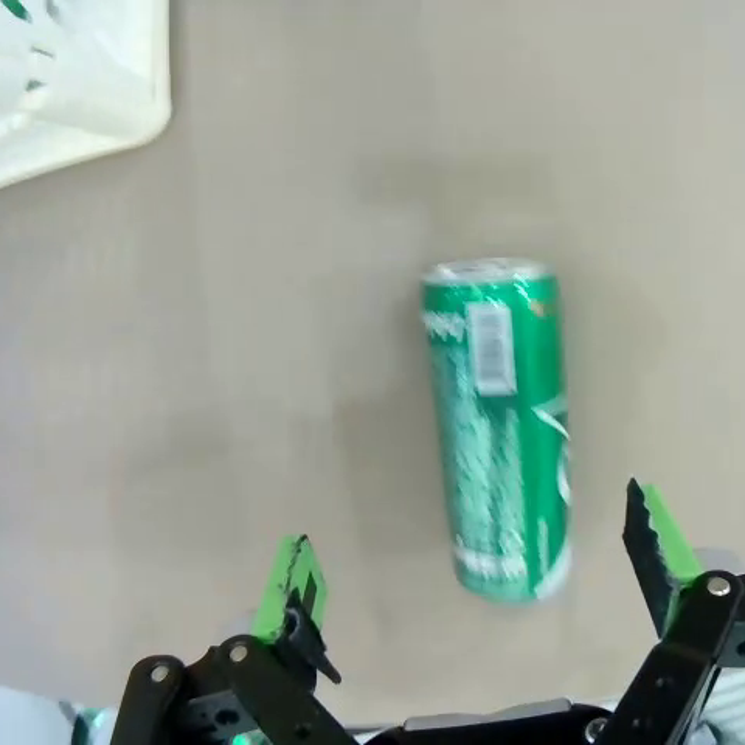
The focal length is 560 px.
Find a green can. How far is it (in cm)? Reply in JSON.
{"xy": [491, 317], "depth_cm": 18.4}
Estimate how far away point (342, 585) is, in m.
0.27
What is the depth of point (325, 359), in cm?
23.6
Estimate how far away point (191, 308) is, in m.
0.23
